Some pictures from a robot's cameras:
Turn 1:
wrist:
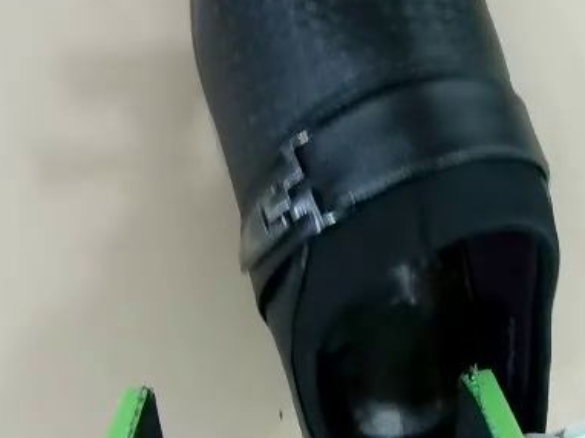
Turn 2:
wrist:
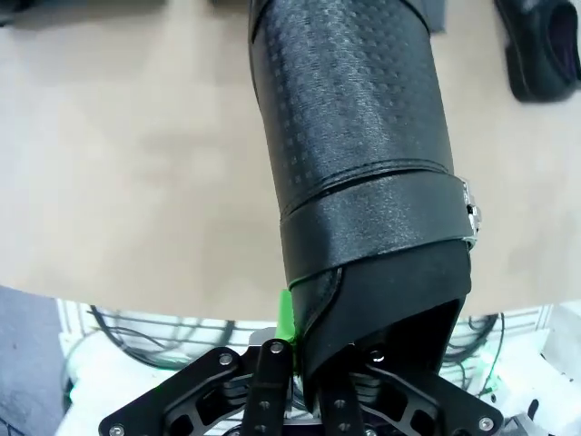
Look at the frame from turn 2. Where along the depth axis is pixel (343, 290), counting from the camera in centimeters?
approximately 8.6 centimeters
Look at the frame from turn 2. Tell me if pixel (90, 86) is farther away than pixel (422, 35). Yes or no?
yes
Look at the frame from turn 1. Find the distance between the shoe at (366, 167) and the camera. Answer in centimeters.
approximately 11.6 centimeters
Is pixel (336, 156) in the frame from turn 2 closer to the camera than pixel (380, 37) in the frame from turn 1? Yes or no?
yes
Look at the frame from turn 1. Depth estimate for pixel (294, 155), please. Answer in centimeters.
approximately 12.6 centimeters
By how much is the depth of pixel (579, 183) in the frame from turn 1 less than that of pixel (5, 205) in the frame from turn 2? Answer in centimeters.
6.7 centimeters
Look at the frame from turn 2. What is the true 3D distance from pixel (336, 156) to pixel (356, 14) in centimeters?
approximately 5.1 centimeters
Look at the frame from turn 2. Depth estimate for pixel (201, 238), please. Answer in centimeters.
approximately 32.1 centimeters
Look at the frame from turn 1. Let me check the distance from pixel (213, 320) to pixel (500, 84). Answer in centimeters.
approximately 13.8 centimeters
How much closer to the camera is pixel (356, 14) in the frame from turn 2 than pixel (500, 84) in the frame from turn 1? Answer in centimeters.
3.0 centimeters
